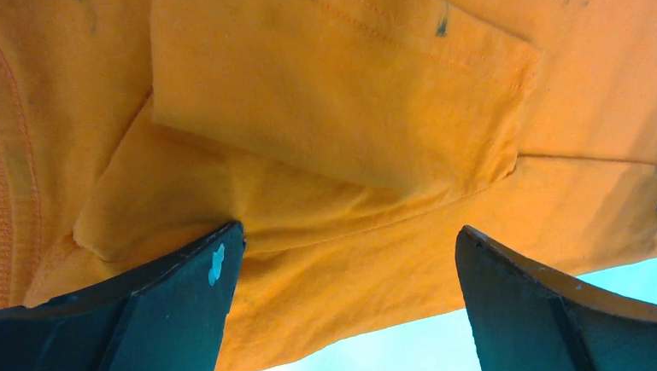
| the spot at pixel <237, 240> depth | 15cm |
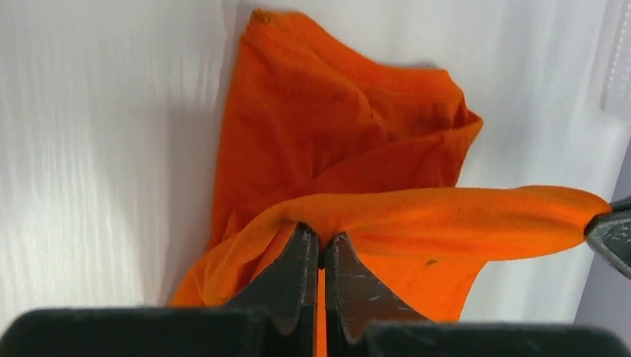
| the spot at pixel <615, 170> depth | 65cm |
